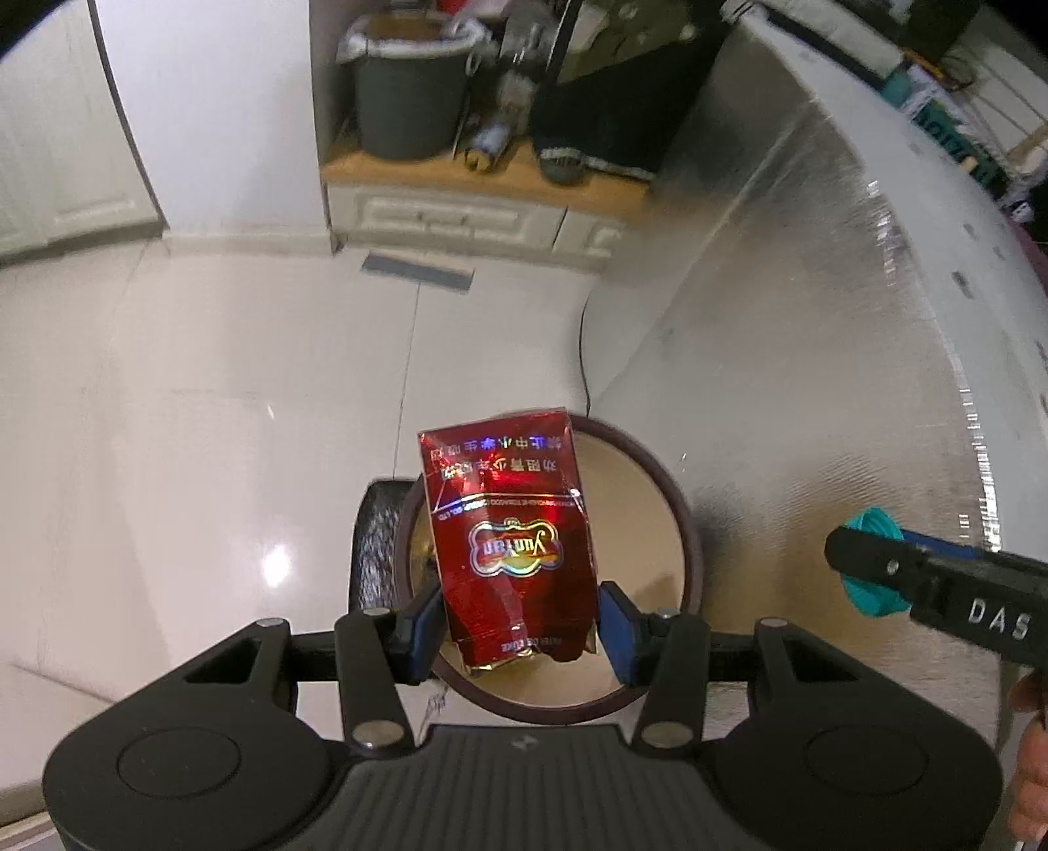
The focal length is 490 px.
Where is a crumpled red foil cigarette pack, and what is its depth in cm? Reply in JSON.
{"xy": [511, 547], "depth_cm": 14.6}
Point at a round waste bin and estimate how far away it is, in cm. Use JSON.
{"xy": [682, 524], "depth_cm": 39.8}
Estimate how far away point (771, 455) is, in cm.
39.4
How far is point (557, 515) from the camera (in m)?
0.152
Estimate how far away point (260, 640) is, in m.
0.084
